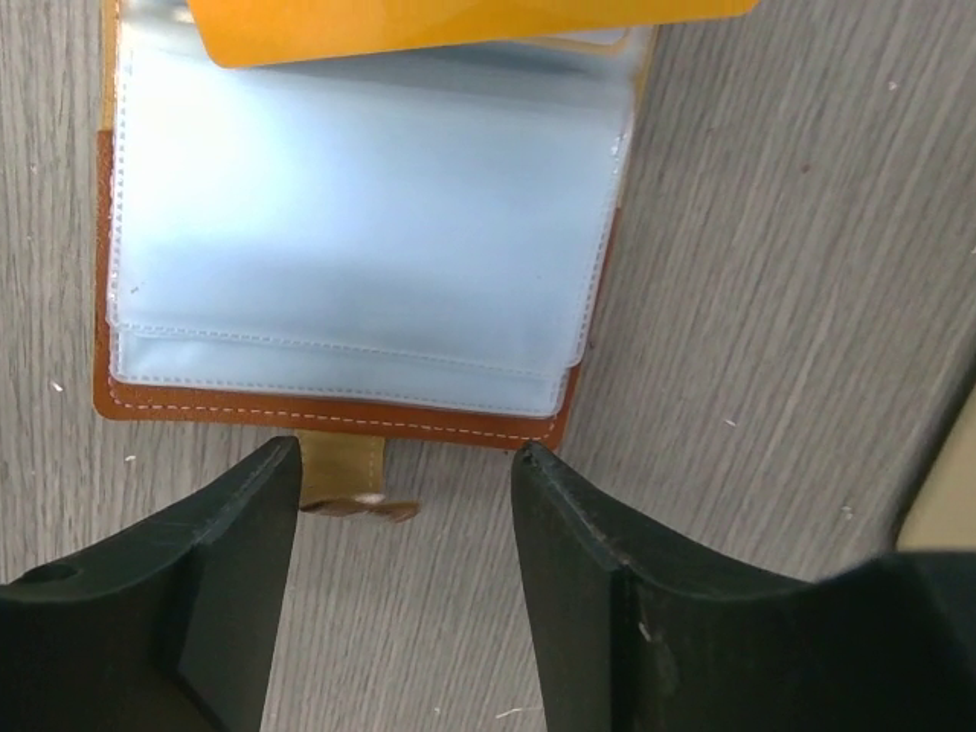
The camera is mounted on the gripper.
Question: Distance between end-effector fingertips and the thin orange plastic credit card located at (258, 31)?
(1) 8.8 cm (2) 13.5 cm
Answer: 1

